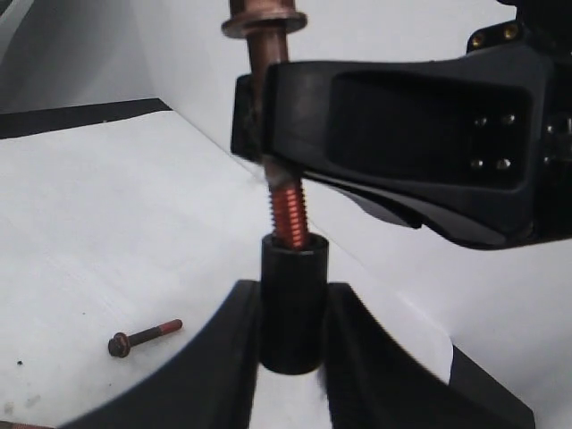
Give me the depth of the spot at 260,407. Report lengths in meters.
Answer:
0.404 meters.
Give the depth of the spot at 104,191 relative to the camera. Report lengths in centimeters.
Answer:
51.0 centimeters.
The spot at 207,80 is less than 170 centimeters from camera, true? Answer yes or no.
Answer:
Yes.
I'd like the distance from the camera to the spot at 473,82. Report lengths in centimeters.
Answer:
11.0 centimeters.
